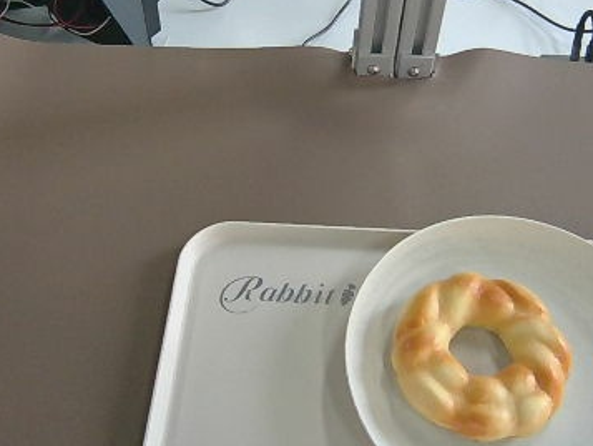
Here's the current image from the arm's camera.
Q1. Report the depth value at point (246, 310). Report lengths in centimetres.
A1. That's 49.8 centimetres.

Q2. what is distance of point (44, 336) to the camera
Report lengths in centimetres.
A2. 48.7 centimetres.

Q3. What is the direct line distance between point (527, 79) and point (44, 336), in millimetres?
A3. Somewhere around 416 millimetres.

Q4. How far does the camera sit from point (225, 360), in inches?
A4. Somewhere near 18.8 inches.

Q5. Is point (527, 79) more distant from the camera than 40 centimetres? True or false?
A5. true

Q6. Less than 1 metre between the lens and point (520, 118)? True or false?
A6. true

